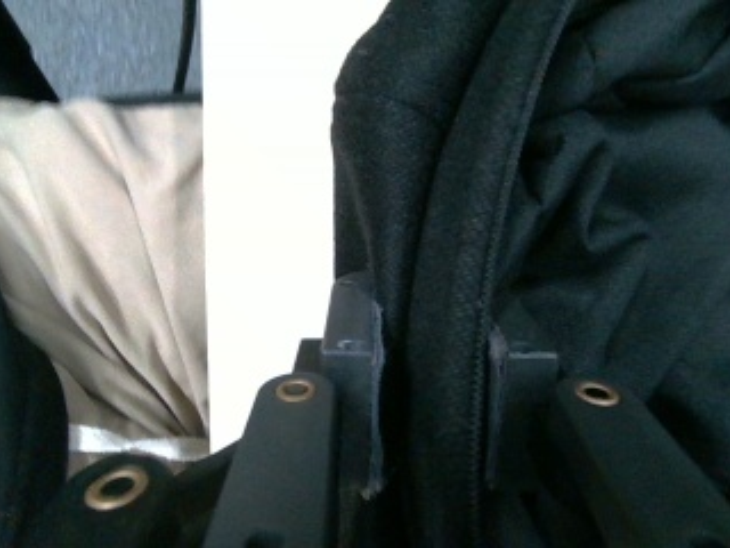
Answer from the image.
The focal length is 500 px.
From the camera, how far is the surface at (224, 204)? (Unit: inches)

5.7 in

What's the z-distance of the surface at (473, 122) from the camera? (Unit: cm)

8.0 cm

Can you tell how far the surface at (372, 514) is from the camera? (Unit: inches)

3.2 in

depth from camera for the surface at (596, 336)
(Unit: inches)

4.6 in

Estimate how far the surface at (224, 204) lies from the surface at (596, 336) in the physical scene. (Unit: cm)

10.6 cm

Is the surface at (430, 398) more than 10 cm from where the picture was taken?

No

